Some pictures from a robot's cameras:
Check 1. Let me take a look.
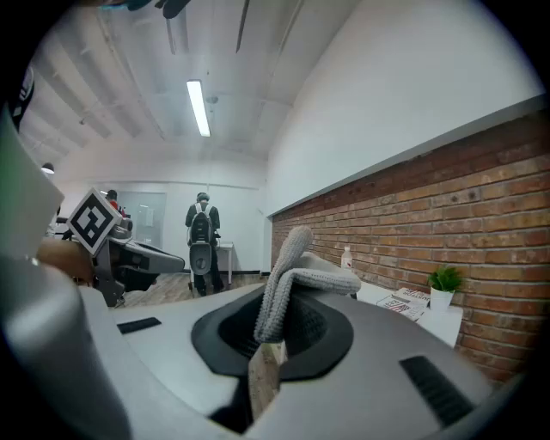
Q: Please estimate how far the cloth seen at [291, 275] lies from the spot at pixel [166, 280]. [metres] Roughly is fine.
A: 3.2 meters
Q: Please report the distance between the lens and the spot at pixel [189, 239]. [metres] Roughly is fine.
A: 1.7 meters
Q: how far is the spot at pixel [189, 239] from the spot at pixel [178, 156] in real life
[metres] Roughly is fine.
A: 2.4 meters
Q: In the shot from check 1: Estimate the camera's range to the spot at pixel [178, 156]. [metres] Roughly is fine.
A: 2.6 meters
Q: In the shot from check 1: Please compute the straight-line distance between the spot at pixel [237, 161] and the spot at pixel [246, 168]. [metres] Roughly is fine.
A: 0.3 meters
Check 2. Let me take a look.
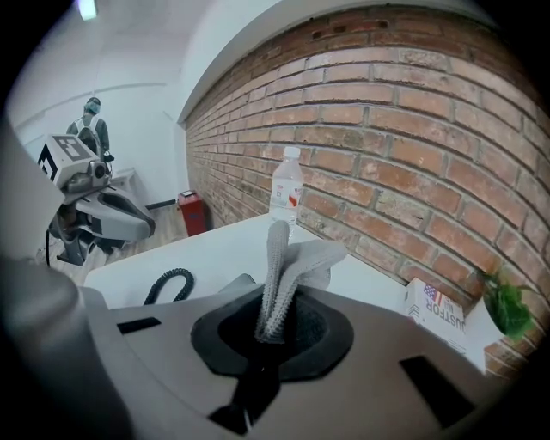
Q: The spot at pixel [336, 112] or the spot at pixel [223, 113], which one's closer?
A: the spot at pixel [336, 112]
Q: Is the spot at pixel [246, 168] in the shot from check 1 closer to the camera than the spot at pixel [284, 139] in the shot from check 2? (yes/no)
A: no
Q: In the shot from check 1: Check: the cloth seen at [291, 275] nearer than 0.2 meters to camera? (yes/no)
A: yes
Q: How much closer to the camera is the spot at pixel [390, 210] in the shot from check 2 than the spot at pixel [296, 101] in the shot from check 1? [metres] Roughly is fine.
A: 1.4 meters
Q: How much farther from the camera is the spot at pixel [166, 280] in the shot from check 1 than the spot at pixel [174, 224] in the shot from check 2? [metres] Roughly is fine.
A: 0.5 meters
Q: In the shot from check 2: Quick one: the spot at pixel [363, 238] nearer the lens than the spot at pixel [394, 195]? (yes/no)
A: no
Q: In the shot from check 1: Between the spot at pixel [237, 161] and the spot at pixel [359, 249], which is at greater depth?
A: the spot at pixel [237, 161]
